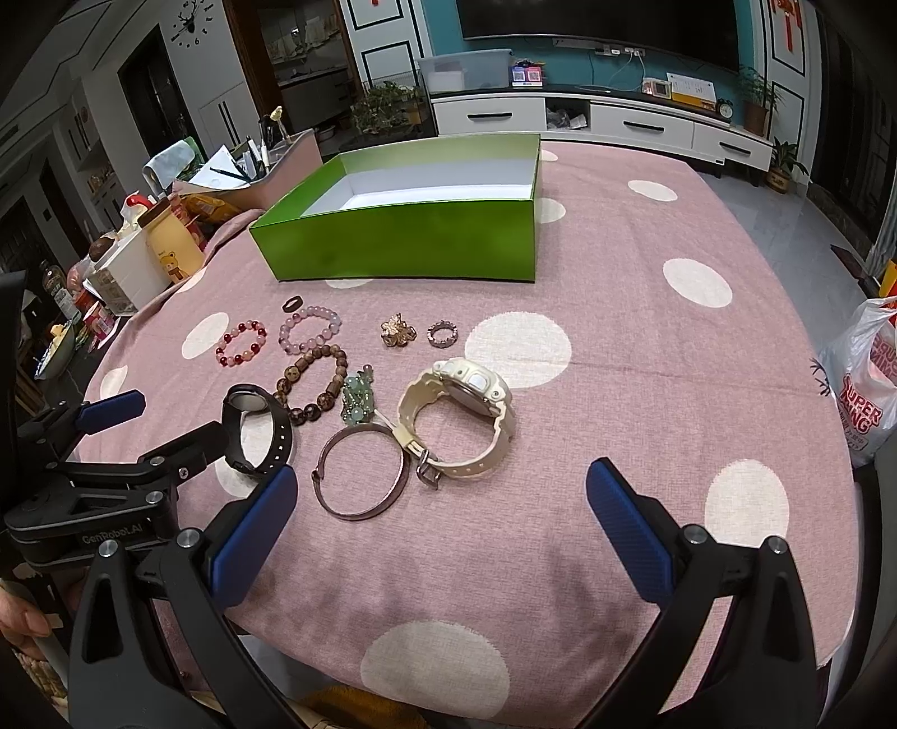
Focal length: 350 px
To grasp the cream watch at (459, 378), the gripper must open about 6.3 cm.
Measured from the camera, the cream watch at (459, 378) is 17.6 cm away.
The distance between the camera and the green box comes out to 23.4 cm.
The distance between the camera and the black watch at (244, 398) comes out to 21.9 cm.
